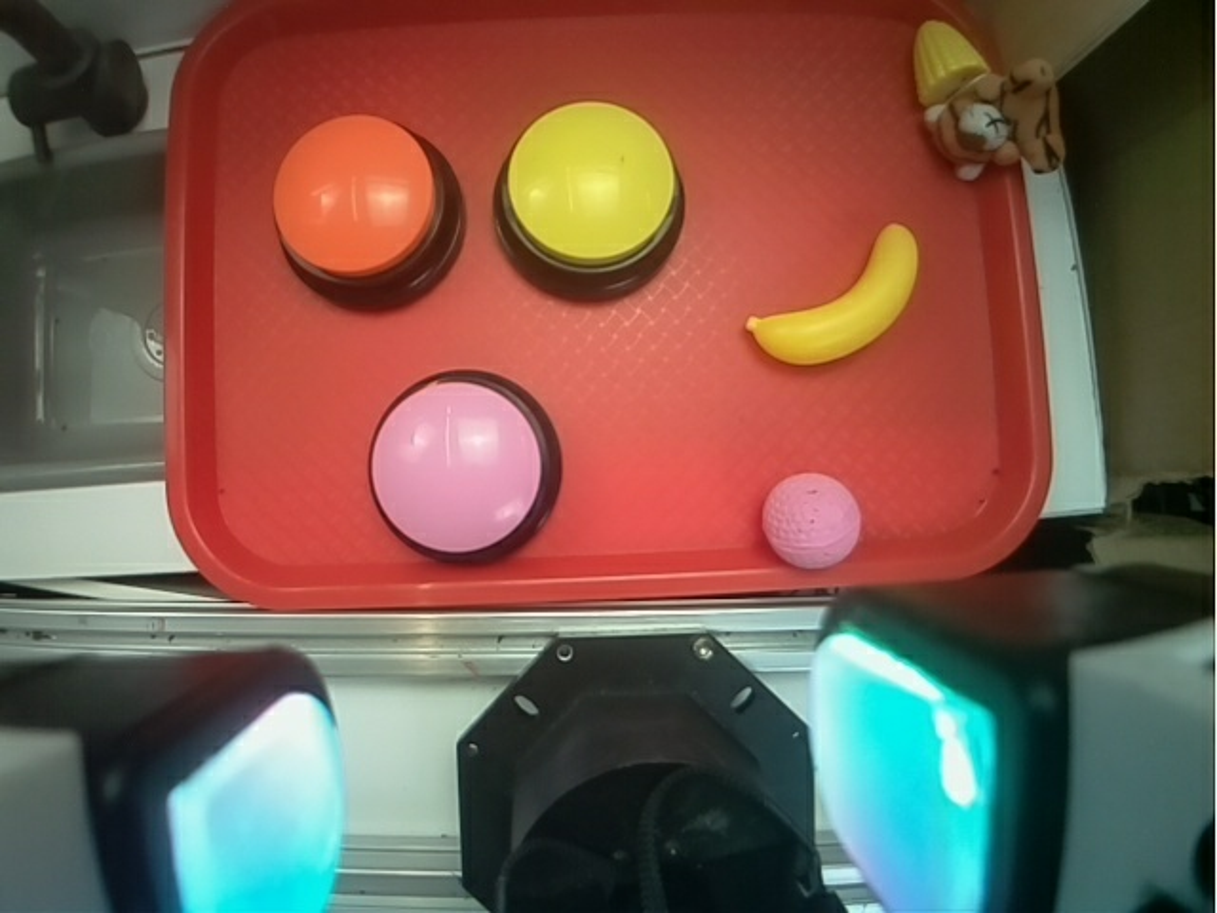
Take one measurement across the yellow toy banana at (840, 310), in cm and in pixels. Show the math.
True size ≈ 8.0 cm
Edges: (772, 356), (919, 258)
Size in the image = √((919 − 772)² + (356 − 258)²) = 177 px
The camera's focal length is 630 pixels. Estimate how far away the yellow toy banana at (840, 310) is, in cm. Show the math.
Depth = focal length × true size ÷ size in the image = 630 × 8.0 ÷ 177 = 28.5 cm
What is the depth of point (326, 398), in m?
0.288
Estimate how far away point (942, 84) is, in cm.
27.9
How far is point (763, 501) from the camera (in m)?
0.290
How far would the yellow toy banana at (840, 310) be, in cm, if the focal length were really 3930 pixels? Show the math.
Depth = focal length × true size ÷ size in the image = 3930 × 8.0 ÷ 177 = 177.6 cm
